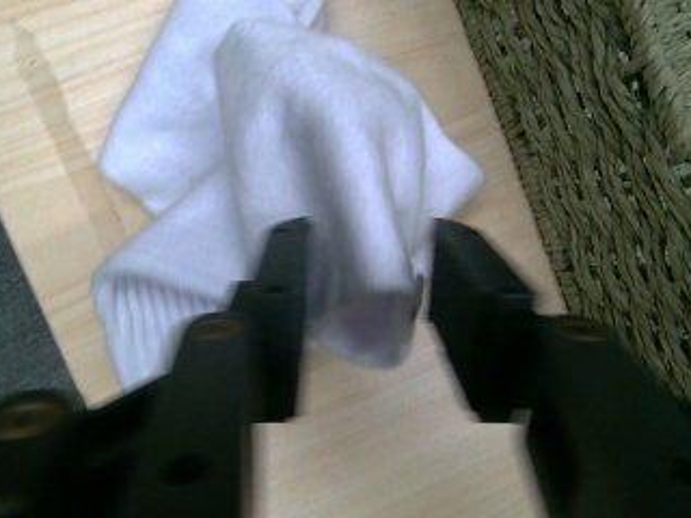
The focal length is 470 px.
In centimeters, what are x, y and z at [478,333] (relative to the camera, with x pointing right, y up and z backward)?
(2.3, -1.3, -8.0)

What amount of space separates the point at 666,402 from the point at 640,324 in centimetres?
10.1

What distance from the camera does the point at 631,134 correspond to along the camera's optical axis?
12.1 centimetres

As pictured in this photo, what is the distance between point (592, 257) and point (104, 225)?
167 mm

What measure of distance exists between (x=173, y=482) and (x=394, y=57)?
162mm

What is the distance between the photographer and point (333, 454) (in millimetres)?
173

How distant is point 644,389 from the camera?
0.062 meters

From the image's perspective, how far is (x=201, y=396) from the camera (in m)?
0.058

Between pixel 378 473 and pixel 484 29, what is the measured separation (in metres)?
0.165

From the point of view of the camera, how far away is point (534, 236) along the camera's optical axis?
18.0 centimetres

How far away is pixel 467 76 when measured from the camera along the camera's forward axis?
0.577 feet

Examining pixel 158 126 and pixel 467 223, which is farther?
pixel 467 223

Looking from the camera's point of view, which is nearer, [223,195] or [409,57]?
[223,195]

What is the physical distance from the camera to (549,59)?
0.139 meters

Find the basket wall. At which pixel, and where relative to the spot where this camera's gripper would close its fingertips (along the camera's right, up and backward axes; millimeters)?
(635, 162), offset (68, 27, -12)

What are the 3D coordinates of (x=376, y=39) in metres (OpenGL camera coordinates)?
(0.011, 0.080, -0.171)

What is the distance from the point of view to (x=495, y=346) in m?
0.079

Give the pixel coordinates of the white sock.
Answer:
(314, 162)

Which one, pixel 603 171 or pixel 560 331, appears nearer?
pixel 560 331
